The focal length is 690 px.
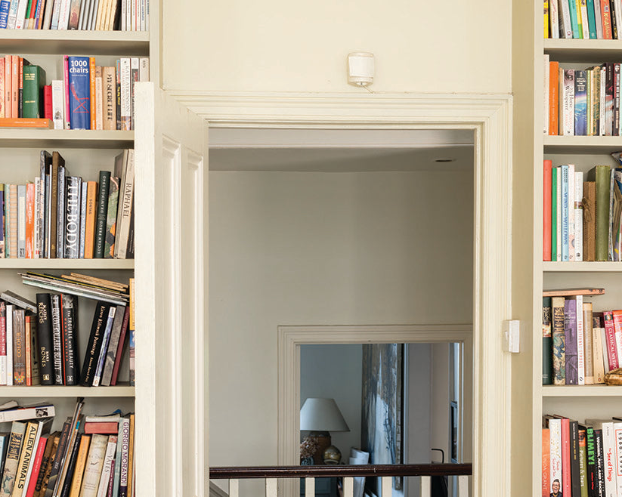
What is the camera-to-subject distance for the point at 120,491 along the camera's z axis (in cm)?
204

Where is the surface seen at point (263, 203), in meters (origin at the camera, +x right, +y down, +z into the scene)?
(-0.32, -0.30, 4.66)

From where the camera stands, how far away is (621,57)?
2.19 m

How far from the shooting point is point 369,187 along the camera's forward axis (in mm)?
4676

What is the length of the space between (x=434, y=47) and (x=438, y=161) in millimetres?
2005

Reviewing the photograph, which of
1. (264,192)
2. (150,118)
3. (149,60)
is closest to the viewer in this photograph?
(150,118)

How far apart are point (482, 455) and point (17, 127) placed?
174 cm

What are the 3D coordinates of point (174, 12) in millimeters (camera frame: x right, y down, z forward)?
(-418, -725, 2147)

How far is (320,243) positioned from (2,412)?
9.11 ft

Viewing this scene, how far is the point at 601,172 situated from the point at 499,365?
0.67 m

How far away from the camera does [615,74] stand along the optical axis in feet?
6.93

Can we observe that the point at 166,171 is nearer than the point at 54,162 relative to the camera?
Yes

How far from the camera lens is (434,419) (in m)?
5.57

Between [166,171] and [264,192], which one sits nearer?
[166,171]

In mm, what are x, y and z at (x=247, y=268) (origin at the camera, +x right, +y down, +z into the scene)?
(-422, 133, 4619)

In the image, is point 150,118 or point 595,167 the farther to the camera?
point 595,167

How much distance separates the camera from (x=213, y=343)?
458cm

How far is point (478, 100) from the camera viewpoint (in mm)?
2191

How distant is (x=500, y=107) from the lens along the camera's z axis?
86.5 inches

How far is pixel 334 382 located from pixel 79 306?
4845 millimetres

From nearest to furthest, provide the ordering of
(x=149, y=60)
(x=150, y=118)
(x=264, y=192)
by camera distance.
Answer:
(x=150, y=118) < (x=149, y=60) < (x=264, y=192)

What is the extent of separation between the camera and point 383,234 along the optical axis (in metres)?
4.64

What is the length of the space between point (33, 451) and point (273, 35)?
4.75 feet
